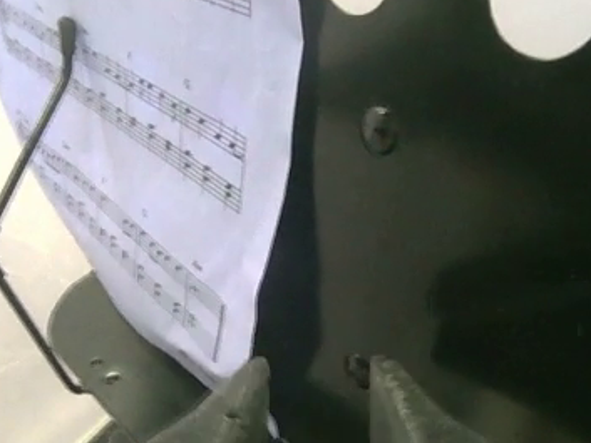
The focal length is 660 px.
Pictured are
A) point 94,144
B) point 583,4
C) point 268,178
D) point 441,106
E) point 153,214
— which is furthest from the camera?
point 94,144

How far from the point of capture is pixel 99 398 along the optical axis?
243 mm

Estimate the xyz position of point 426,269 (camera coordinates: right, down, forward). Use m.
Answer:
(0.029, 0.011, 0.142)

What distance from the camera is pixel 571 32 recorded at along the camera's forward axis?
0.328 ft

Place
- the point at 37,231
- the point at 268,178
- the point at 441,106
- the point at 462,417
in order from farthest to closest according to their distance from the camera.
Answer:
the point at 37,231 → the point at 268,178 → the point at 462,417 → the point at 441,106

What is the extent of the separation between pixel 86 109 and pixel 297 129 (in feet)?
0.375

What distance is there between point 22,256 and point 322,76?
2.179 feet

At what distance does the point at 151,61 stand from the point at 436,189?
0.103 m

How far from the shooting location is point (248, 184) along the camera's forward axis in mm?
177

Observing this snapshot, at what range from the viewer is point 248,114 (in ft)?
0.556

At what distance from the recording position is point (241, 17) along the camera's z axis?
6.31 inches

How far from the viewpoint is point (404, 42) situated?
5.00 inches

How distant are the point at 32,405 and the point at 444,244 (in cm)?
75.8

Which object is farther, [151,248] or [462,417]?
[151,248]

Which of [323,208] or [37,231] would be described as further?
[37,231]

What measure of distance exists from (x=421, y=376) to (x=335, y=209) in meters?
0.045

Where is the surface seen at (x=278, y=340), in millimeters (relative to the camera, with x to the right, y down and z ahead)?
(-5, 35, 193)

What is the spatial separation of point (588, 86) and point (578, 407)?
0.208ft

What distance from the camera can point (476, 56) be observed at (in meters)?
0.115

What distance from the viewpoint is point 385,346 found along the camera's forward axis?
0.525 ft

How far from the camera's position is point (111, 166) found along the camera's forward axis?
23.9 centimetres

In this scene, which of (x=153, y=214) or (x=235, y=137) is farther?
(x=153, y=214)

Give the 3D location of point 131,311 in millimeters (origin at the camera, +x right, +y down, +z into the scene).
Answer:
(-64, 36, 257)
